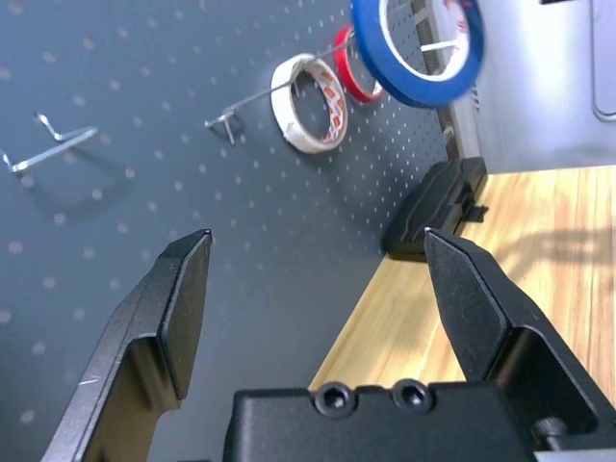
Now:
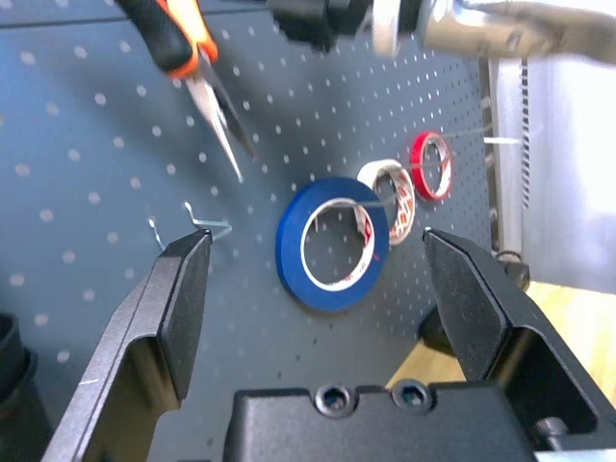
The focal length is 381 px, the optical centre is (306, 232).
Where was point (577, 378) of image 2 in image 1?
on the gripper
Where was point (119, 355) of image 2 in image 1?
on the gripper
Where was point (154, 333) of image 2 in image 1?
on the gripper
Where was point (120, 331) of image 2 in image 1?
on the gripper
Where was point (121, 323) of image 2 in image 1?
on the gripper
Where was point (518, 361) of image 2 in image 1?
on the gripper
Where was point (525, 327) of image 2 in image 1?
on the gripper
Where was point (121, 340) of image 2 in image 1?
on the gripper
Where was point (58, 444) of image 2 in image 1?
on the gripper
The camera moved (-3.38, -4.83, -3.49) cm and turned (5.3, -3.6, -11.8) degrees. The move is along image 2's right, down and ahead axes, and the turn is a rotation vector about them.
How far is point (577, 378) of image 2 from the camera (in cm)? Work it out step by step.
Match in image 1: it moves with the camera, so can't triangulate
Depth ≈ 6.9 cm
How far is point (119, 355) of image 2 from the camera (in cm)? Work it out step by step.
Match in image 1: it moves with the camera, so can't triangulate
Depth ≈ 7.3 cm
